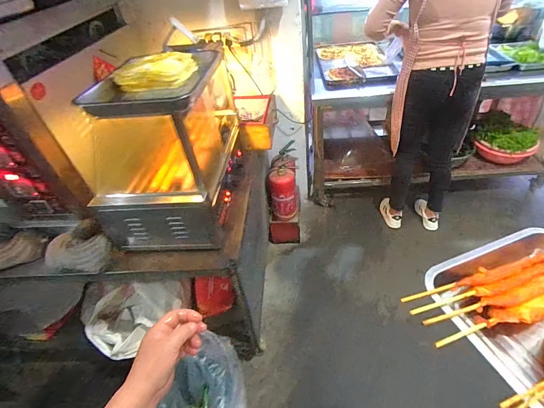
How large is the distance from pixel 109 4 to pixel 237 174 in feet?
2.866

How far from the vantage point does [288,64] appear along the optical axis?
1.541 m

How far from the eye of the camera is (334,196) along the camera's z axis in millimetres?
2046

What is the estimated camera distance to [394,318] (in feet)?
4.785

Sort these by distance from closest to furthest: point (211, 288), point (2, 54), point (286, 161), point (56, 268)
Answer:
point (2, 54), point (56, 268), point (211, 288), point (286, 161)

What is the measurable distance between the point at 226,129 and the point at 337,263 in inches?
38.03

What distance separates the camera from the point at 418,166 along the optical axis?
1.762 meters

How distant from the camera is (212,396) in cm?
105.2

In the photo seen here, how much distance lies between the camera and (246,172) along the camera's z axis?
1326 millimetres

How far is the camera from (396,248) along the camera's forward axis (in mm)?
1896

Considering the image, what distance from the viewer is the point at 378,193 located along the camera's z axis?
193.7 cm

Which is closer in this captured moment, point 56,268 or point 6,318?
point 56,268

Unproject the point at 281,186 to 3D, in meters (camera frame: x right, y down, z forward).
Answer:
(0.056, -0.097, 1.631)

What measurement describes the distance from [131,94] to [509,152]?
2.096 metres

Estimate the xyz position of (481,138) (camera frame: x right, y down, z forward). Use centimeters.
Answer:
(129.6, -40.5, 181.0)

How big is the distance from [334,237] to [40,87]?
158.5 cm

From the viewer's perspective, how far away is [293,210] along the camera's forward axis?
174.3cm

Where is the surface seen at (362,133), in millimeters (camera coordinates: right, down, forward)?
(713, -553, 2363)

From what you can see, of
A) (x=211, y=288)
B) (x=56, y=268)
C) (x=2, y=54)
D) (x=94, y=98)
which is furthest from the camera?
(x=211, y=288)

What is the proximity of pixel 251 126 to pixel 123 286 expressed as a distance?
0.908m

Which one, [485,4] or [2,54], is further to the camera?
[485,4]

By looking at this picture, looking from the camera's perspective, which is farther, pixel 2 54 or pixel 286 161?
pixel 286 161

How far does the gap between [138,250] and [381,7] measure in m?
1.340
